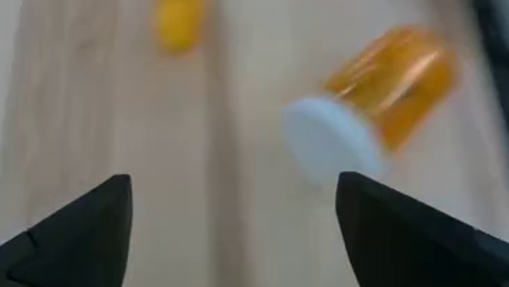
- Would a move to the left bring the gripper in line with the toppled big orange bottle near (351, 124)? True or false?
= False.
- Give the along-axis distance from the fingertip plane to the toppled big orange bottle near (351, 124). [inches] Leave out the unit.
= 2.1
